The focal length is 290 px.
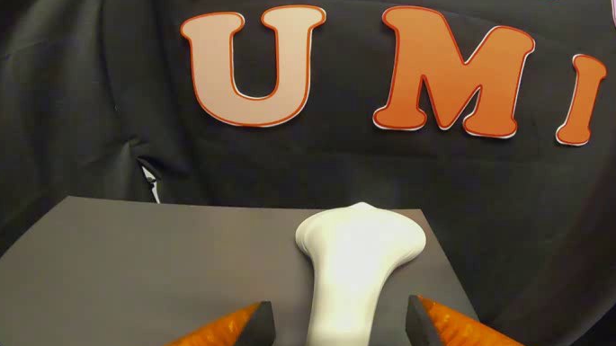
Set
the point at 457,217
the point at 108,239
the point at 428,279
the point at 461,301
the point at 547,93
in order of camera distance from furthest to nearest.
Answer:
1. the point at 457,217
2. the point at 547,93
3. the point at 108,239
4. the point at 428,279
5. the point at 461,301

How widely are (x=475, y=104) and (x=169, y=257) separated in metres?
0.647

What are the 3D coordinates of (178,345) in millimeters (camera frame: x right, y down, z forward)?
(-57, 79, 93)

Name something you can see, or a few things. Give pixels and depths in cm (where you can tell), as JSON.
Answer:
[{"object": "grey board", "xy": [138, 266], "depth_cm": 22.6}, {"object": "white garment steamer", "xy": [345, 283]}]

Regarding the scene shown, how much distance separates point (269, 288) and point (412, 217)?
0.188 m

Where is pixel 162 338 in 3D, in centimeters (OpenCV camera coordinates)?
(-10.8, 13.0, 15.8)

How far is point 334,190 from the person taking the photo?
75.6cm

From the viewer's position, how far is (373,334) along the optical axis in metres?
0.167

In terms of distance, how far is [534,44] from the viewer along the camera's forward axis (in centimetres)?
45.3

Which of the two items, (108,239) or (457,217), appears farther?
(457,217)

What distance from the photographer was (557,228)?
647 millimetres

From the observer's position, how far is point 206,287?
209mm

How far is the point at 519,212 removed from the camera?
0.655 meters

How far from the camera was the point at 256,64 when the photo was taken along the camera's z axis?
2.089ft

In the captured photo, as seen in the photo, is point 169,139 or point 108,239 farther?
point 169,139

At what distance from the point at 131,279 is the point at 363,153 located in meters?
0.578

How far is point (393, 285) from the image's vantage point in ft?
0.691

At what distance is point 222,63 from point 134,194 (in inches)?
19.59
